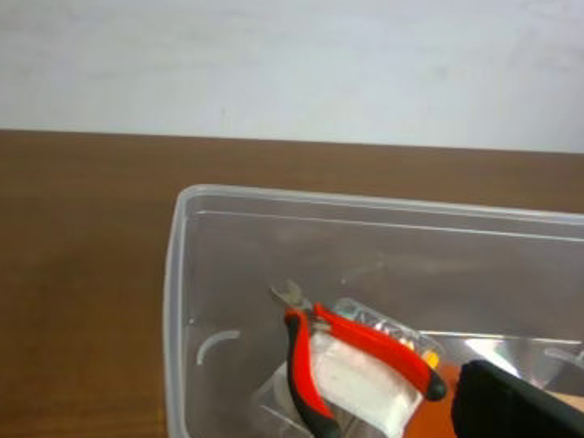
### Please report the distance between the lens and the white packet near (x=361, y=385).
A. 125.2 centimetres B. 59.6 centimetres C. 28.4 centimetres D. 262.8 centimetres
C. 28.4 centimetres

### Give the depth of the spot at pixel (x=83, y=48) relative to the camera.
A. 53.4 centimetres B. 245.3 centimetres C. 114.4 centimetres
A. 53.4 centimetres

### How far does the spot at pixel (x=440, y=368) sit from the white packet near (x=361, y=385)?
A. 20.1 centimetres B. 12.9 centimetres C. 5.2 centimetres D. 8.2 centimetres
D. 8.2 centimetres

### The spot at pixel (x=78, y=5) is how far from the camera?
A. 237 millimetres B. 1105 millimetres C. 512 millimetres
C. 512 millimetres

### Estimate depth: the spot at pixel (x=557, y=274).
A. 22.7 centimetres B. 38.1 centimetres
B. 38.1 centimetres

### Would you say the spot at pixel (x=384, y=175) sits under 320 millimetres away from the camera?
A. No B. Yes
A. No

